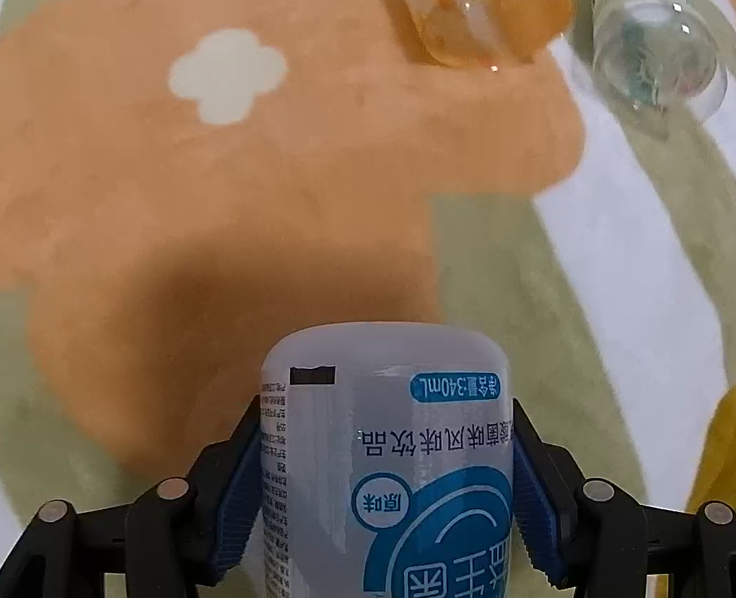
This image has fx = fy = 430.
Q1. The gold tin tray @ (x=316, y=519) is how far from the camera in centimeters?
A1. Not found.

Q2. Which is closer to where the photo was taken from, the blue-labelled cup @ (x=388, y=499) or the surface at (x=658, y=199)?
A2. The blue-labelled cup @ (x=388, y=499).

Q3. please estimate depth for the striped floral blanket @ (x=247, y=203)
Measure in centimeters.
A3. 12.7 cm.

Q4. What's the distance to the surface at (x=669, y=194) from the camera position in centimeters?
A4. 15.3 cm.

